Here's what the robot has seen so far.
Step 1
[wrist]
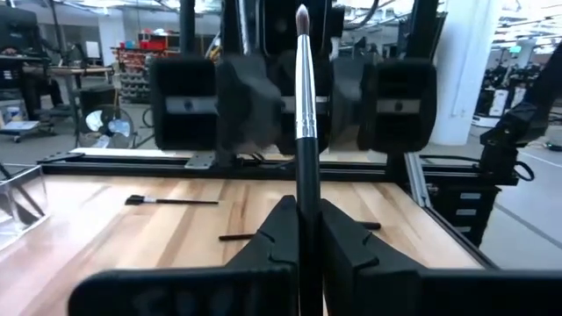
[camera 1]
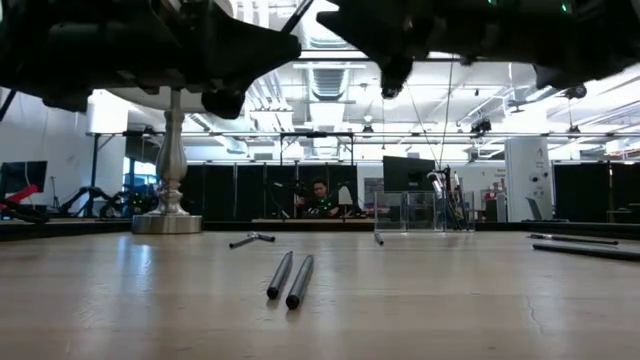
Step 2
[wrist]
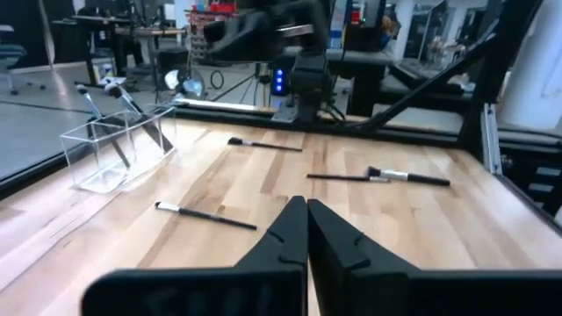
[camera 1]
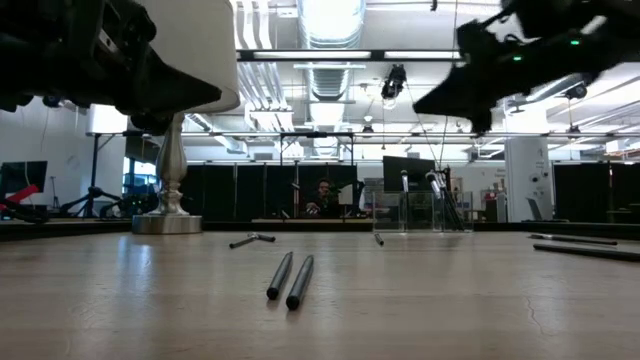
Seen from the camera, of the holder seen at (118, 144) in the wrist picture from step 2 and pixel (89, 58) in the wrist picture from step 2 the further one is pixel (89, 58) in the wrist picture from step 2.
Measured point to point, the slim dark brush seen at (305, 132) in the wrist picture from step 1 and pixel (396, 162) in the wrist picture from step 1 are 1.8 feet apart.
